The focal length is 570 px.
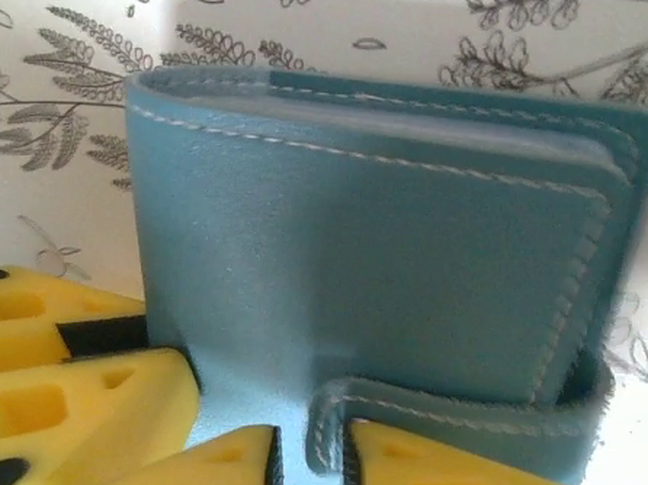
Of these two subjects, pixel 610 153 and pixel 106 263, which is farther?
pixel 106 263

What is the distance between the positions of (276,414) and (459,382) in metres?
0.035

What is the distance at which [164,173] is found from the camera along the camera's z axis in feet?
0.276

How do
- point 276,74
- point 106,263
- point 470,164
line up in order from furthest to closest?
1. point 106,263
2. point 276,74
3. point 470,164

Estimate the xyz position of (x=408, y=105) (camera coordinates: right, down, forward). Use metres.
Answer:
(0.013, -0.021, 0.085)

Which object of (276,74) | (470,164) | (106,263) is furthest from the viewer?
(106,263)

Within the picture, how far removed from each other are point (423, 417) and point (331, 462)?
0.022 m

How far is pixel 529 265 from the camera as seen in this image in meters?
0.074

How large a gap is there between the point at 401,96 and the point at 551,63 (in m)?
0.021

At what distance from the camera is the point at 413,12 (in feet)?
0.270

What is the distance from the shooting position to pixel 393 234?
0.077 meters

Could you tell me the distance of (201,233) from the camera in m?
0.087

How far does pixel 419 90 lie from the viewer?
85 millimetres

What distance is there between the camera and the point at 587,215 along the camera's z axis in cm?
6.9

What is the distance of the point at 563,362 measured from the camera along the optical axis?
0.080m

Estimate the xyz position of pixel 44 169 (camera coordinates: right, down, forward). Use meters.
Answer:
(-0.063, -0.016, 0.124)

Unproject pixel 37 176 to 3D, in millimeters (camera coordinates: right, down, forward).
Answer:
(-65, -15, 126)

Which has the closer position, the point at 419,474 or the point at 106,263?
the point at 419,474

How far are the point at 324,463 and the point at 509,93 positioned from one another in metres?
0.068

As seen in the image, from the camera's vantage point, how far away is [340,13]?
0.283ft

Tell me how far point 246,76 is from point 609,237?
2.34 inches

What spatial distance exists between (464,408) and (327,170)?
4.1 cm
